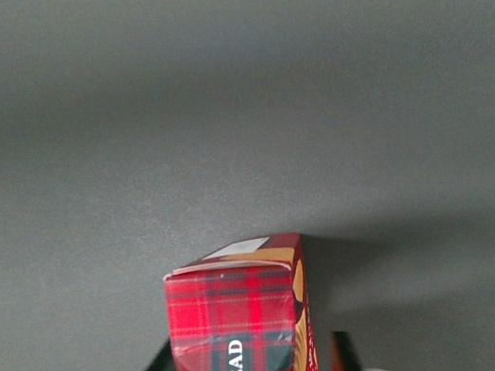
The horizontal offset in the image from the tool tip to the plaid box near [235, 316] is 0.3 cm to the left.
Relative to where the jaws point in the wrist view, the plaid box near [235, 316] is 3.2 cm up.
